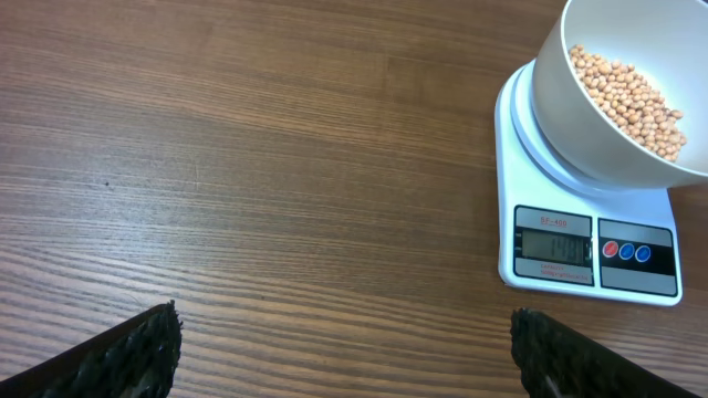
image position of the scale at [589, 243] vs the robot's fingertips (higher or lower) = higher
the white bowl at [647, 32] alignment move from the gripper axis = right 0.244 meters, up 0.067 meters
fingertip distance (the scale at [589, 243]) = 0.261 meters
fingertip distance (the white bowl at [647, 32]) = 0.361 meters
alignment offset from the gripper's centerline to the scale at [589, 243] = right 0.184 meters, down 0.082 meters
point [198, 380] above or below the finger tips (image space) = below
